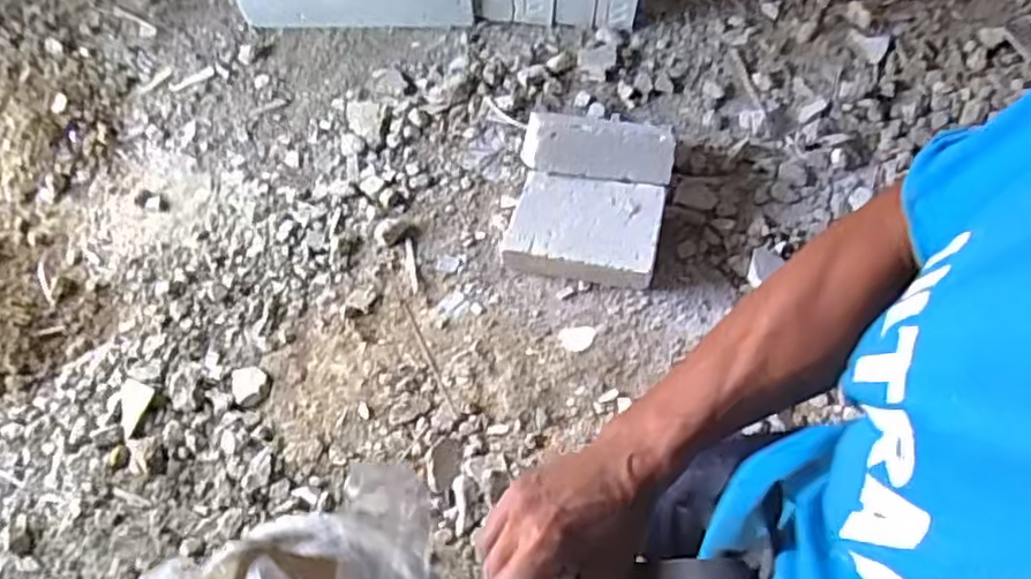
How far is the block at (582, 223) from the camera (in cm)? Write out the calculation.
Edge pixels: (511, 216), (658, 240)
Physical span ~ 31.9 cm
Apparent span = sqrt((658 - 511)**2 + (240 - 216)**2) = 149 px
Focal length ~ 720 px
Distance from the camera = focal length * physical span / apparent span = 720 * 31.9 / 149 = 154.1 cm
